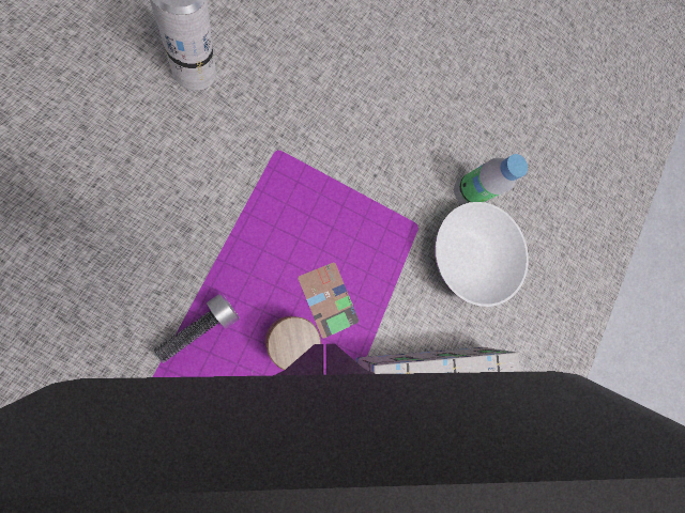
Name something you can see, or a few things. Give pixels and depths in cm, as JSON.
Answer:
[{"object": "card", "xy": [328, 299], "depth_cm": 47.4}, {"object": "can", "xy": [186, 41], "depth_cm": 38.1}, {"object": "bolt", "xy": [195, 330], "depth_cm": 40.5}, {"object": "bottle", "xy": [490, 180], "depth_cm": 47.3}, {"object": "bowl", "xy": [482, 253], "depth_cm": 54.1}, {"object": "cylinder", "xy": [290, 340], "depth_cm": 40.7}]

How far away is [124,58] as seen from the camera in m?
0.45

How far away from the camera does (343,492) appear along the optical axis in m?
0.03

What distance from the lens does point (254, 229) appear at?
46.4 centimetres

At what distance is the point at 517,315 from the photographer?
0.55 meters

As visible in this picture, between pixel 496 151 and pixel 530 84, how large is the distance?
0.15 meters

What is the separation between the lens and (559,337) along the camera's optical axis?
55.9cm

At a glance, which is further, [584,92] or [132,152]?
[584,92]

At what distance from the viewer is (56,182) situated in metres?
0.41

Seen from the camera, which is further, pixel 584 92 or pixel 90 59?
pixel 584 92

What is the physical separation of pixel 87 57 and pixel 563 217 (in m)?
0.71

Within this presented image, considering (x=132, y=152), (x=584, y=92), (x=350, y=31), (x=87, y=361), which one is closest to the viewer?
(x=87, y=361)

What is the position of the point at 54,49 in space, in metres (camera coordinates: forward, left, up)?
(0.434, 0.344, 0.247)

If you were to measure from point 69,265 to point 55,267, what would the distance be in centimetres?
1.3

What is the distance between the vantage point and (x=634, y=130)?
2.176 ft

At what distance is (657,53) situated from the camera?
2.327ft

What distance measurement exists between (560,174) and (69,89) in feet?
2.33

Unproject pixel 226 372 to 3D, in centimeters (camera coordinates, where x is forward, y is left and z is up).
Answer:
(43.2, 13.8, -13.8)
